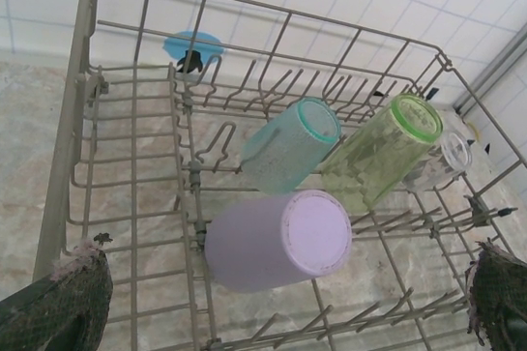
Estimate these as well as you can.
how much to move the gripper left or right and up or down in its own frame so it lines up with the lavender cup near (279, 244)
Shift 7 mm left and 108 mm down.
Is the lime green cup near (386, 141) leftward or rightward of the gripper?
Confirmed: right.
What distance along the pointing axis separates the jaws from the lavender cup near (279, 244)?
Around 126 mm forward.
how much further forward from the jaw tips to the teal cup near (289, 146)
That'd be 261 mm.
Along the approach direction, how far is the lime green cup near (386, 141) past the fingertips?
276 mm forward.
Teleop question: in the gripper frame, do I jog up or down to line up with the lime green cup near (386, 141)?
Shift down.
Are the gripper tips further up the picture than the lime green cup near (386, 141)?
No.
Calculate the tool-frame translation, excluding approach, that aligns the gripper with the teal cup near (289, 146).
You'd move 1 mm left and 107 mm down.
